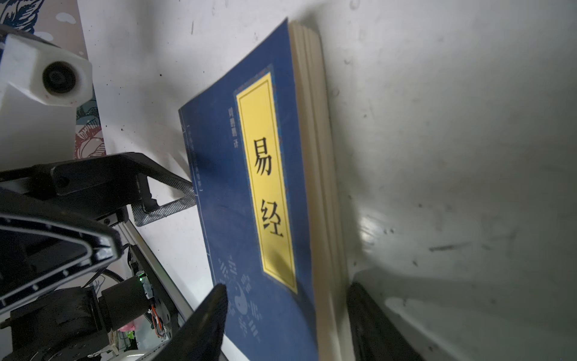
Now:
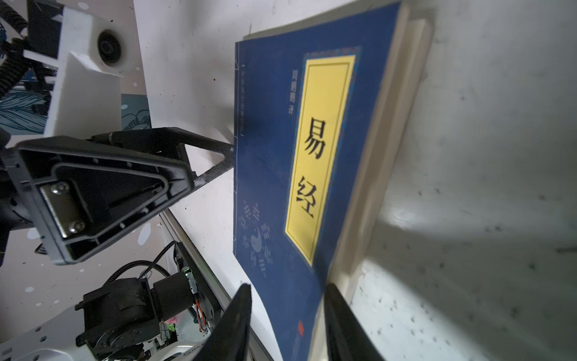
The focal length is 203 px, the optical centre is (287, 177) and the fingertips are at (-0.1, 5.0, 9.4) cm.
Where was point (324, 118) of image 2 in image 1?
[263, 135]
